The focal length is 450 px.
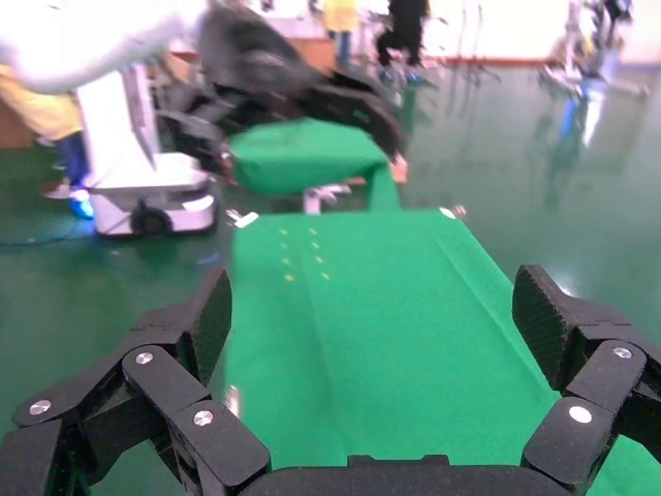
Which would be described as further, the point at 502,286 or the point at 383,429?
the point at 502,286

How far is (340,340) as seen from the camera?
81.8cm

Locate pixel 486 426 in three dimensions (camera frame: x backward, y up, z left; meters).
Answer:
(-0.649, -0.262, -0.230)

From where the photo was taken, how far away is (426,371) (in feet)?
2.444

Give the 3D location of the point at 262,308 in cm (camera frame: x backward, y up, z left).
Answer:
(-90.6, -12.1, 13.4)

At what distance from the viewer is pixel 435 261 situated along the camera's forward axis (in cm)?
100.5

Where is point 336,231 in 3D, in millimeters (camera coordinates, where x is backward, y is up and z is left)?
(-1135, 40, -15)

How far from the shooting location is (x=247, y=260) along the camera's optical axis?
1.045 m

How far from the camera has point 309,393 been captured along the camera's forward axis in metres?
0.723

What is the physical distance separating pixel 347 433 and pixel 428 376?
0.553 ft

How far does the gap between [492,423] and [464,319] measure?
225 millimetres

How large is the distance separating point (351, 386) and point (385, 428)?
9.3cm

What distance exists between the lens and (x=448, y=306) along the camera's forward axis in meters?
0.877

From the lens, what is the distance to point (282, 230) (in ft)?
3.757

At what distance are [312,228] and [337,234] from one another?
0.233 ft

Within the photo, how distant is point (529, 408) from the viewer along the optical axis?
66.9cm

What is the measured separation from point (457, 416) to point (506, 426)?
2.81 inches

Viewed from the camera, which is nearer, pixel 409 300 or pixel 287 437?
pixel 287 437

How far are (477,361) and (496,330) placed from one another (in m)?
0.091

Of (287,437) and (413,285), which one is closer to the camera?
(287,437)

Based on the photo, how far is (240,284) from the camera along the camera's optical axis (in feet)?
3.189
